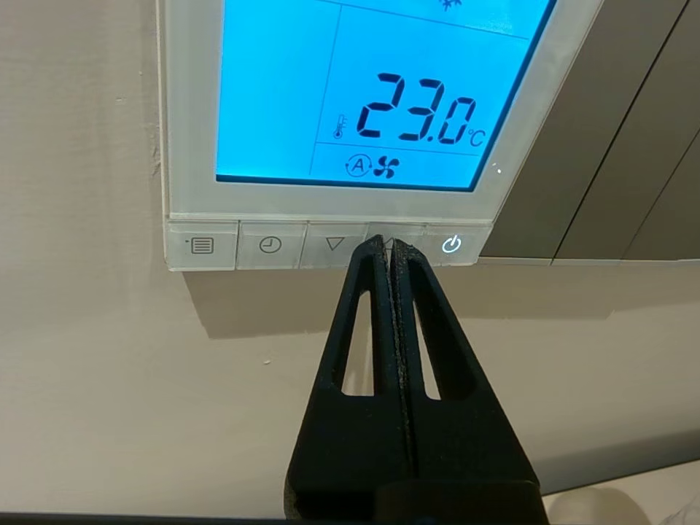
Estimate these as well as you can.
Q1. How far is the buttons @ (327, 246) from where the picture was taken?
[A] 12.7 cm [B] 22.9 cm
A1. A

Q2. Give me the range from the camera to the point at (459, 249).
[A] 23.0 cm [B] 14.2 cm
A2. B

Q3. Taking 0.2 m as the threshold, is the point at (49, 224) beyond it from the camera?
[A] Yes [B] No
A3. B

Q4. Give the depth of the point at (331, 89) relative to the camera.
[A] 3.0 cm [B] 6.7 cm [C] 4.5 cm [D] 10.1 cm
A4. D

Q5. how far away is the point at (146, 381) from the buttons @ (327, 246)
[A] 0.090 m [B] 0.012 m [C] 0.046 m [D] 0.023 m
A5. A

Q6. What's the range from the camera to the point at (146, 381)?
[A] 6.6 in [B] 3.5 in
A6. A

